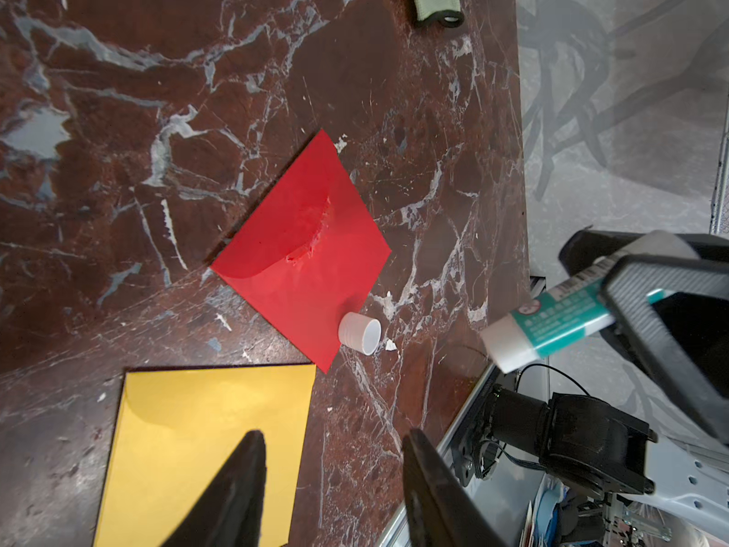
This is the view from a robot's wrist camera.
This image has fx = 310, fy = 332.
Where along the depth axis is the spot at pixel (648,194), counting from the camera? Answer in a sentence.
The camera's distance to the spot at pixel (648,194) comes out to 0.517 m.
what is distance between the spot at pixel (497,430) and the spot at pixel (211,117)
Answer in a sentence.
From the spot at pixel (497,430) to the spot at pixel (211,117) it is 0.453 m.
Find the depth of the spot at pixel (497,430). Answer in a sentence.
The camera's distance to the spot at pixel (497,430) comes out to 0.419 m.
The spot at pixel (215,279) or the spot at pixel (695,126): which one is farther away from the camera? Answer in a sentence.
Given the spot at pixel (215,279) and the spot at pixel (695,126), the farther one from the lens is the spot at pixel (695,126).
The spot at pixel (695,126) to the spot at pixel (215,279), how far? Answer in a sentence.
The vector from the spot at pixel (695,126) to the spot at pixel (215,279) has a length of 0.637 m.
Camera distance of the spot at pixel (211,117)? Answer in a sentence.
Seen from the camera, the spot at pixel (211,117) lies at a depth of 0.147 m.
